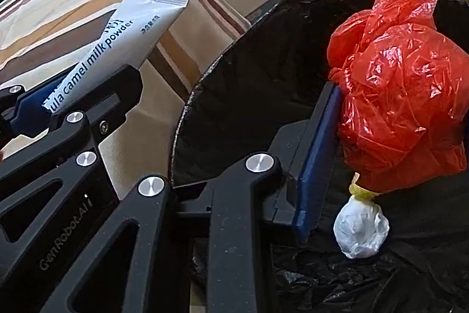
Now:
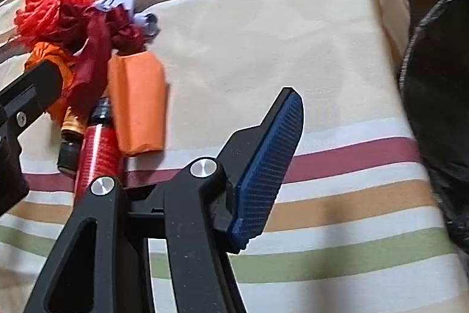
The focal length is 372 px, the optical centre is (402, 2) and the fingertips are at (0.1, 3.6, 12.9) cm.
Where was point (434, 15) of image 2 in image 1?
[213, 69]
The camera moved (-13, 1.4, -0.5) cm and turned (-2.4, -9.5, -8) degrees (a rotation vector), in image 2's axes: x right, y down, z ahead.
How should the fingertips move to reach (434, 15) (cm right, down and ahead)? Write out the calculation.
Match in image 1: (213, 69)
Lens distortion: too large to triangulate
Estimated depth ~ 28.2 cm
Right of the camera = (x - centre x) * depth / focal length = (434 - 402) * 28.2 / 372 = 2.4 cm
Down from the camera = (y - centre y) * depth / focal length = (15 - 2) * 28.2 / 372 = 1.0 cm
From the fingertips = (right, down, depth) - fingertips = (2.4, 1.0, 28.2) - (0.1, 3.6, 12.9) = (2.3, -2.6, 15.3) cm
Between the fingers? no
